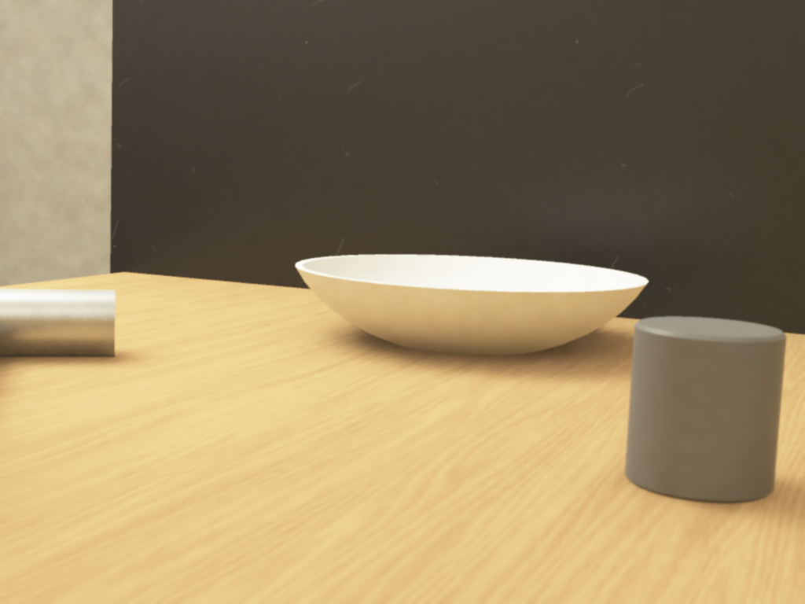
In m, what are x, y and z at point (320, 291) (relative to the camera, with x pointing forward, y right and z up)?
(0.500, -0.036, 0.005)

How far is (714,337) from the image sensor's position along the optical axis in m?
0.284

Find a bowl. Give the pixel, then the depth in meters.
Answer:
(470,309), 0.459 meters

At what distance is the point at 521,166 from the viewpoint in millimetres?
661

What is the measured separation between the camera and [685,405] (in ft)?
0.944

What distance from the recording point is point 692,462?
288 mm

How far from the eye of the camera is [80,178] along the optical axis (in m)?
3.383

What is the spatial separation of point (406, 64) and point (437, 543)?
474 millimetres

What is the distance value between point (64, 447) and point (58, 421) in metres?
0.031

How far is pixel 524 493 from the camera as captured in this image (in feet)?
0.956

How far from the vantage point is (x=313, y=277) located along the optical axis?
495 millimetres

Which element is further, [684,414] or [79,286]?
[79,286]

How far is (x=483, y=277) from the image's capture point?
60.5cm

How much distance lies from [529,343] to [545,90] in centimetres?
21.7

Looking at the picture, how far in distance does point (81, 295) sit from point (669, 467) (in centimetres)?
25.6

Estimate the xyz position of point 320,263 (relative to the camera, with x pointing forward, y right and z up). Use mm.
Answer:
(562, -41, 19)

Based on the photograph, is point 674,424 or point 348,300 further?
point 348,300

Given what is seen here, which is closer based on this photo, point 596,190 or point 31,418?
point 31,418
